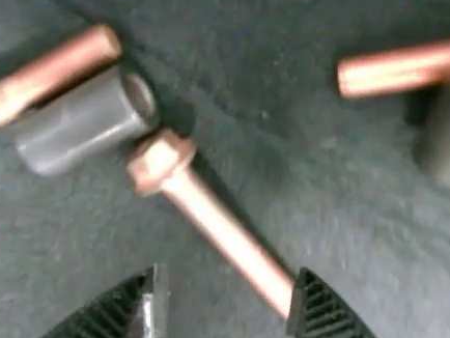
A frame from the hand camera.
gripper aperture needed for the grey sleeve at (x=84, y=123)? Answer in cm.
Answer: 1.7 cm
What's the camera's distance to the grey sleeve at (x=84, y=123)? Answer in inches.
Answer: 4.7 in
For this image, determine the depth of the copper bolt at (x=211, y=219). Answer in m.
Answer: 0.131 m
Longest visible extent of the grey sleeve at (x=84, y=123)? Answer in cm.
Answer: 3.9 cm
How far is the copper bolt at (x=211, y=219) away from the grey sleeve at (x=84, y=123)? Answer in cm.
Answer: 4.2 cm
